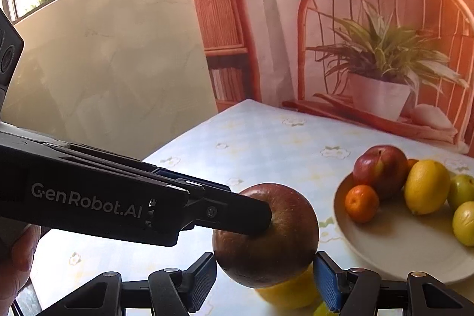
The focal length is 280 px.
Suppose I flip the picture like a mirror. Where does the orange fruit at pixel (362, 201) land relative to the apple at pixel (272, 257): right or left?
left
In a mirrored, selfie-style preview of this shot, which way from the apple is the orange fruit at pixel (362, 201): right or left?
left
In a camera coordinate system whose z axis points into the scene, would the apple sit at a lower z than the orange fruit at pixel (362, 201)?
yes
